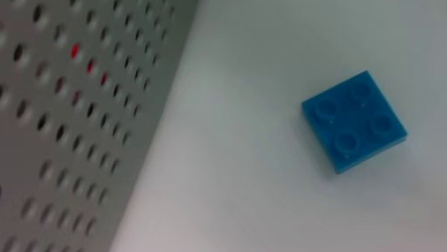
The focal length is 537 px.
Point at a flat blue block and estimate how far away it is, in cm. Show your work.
Location: (355, 121)
Opposite edges: (317, 140), (387, 103)
Apparent size = √((387 − 317)² + (140 − 103)²) = 79 px
True size ≈ 3.2 cm
Distance from the camera = focal length × true size ÷ apparent size = 537 × 3.2 ÷ 79 = 21.8 cm
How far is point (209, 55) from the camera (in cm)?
24.5
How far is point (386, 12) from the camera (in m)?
0.247
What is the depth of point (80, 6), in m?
0.144
